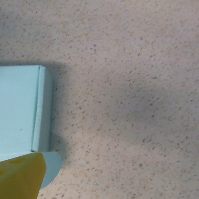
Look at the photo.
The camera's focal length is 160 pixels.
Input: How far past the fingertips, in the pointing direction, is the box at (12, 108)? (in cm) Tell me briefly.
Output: Estimated 9.0cm.
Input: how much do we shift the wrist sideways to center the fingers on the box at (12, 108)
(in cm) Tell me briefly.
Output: Just about 12.7cm to the left.
